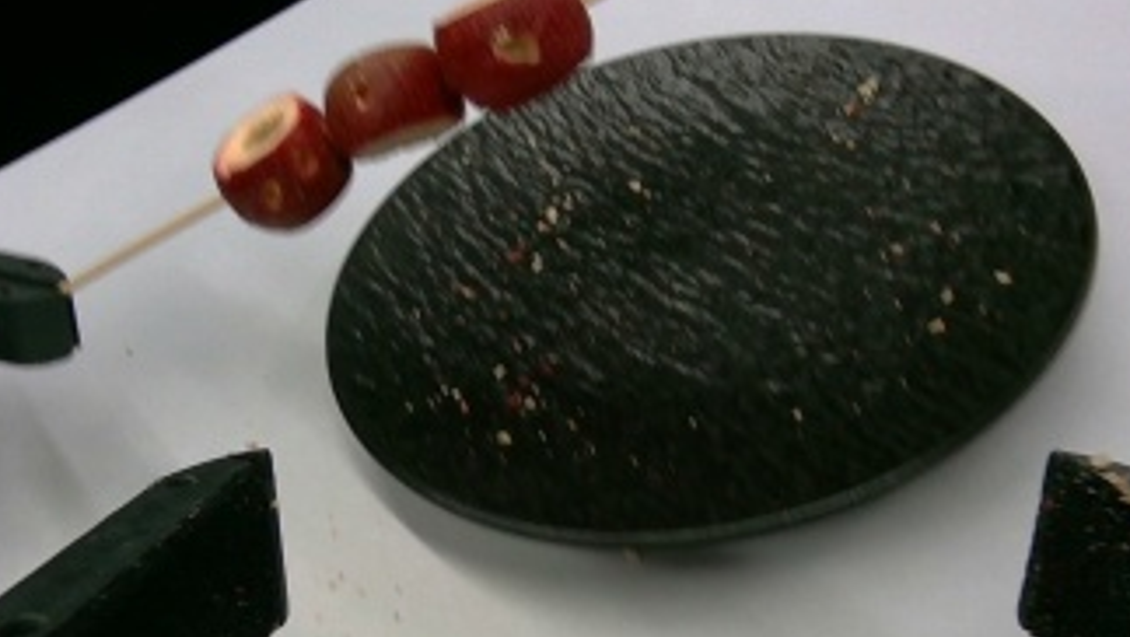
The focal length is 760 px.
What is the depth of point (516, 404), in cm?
20.2
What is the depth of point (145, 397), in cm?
26.7
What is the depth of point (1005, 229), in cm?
18.8
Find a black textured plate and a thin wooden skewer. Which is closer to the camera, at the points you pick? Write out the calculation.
Black textured plate: pixel (750, 264), depth ≈ 21.7 cm
Thin wooden skewer: pixel (145, 243), depth ≈ 33.5 cm
Depths: 21.7 < 33.5
Closer: black textured plate
